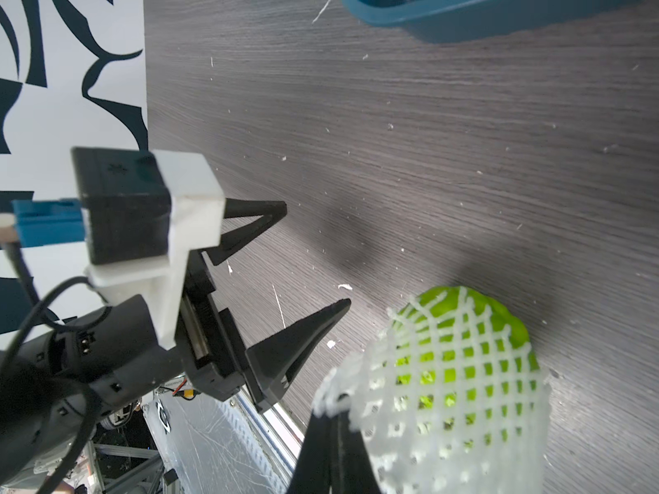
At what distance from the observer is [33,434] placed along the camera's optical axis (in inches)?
4.64

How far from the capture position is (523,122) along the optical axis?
0.478 ft

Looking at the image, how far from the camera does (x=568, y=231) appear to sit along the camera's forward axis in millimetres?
139

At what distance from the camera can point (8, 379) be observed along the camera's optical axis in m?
0.118

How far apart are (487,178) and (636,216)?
6.5 cm

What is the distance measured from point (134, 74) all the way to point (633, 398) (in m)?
0.760

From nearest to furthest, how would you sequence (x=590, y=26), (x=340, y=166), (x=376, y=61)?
1. (x=590, y=26)
2. (x=376, y=61)
3. (x=340, y=166)

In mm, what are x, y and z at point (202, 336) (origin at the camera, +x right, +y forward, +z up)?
(-74, 162, -49)

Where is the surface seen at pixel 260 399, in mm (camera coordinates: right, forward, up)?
(-41, 166, -85)

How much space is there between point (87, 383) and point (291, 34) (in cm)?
28.9

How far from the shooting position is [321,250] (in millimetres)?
266

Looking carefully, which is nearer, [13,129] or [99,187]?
[99,187]

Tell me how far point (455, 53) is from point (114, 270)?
20.5 centimetres

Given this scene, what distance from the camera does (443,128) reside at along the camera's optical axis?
17.5cm

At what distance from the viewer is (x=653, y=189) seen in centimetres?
11.7

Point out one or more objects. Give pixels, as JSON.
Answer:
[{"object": "fruit", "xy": [440, 298]}]

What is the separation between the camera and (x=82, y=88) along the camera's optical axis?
1.639 feet

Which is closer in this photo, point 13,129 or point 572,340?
point 572,340
